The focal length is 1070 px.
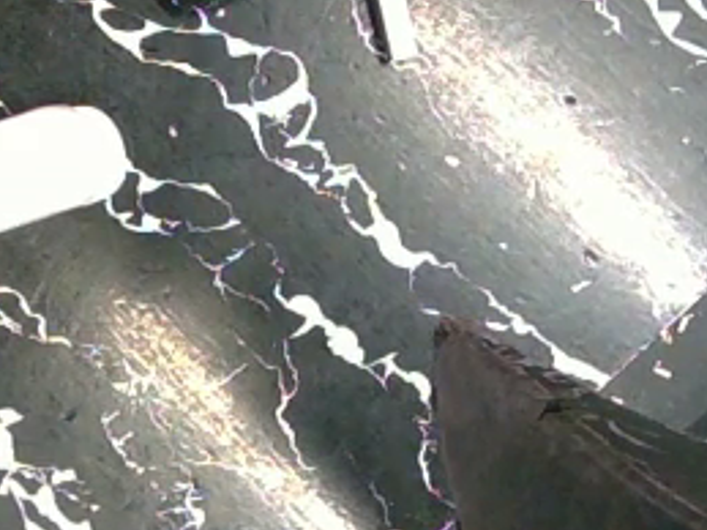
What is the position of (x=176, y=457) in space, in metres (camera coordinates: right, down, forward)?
(-0.056, 0.061, 0.336)

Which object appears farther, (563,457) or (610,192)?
(610,192)

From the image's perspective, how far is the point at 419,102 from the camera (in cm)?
33.0

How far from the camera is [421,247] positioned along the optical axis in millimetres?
335

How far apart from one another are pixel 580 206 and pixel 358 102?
7.4cm

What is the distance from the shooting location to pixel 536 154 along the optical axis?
0.335m

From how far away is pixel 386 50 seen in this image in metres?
0.327

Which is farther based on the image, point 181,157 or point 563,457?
point 181,157

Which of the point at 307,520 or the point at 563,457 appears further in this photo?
the point at 307,520

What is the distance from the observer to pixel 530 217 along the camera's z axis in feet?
1.105

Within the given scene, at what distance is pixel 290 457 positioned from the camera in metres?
0.339

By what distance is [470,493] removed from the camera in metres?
0.135

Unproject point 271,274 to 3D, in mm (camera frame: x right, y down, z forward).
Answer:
(-26, 3, 333)

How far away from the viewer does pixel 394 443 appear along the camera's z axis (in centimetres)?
34.1

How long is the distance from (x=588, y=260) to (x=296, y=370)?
9.5 centimetres

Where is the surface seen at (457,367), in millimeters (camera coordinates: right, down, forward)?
(13, 13, 143)

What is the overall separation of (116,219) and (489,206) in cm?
11.5

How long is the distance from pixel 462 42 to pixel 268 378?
119 millimetres

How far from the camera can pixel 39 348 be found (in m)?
0.329

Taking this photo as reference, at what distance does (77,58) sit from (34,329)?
0.087 meters
